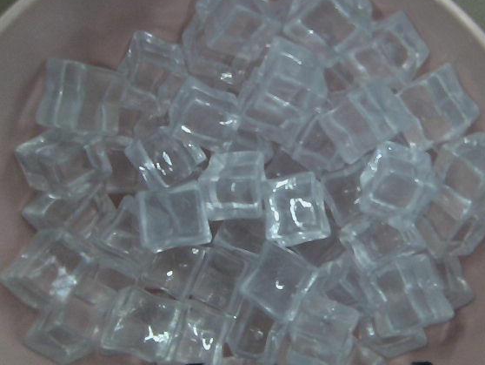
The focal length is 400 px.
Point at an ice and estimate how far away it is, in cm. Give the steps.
Location: (294, 199)
Edges: (287, 176), (300, 242)
Size in the image = sqrt((300 - 287)^2 + (242 - 176)^2) = 67 px
Real size: about 2.7 cm
Distance from the camera = focal length * real size / size in the image = 400 * 2.7 / 67 = 16.1 cm
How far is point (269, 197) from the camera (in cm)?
16.2
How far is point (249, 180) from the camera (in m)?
0.159
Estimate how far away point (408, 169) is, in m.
0.155
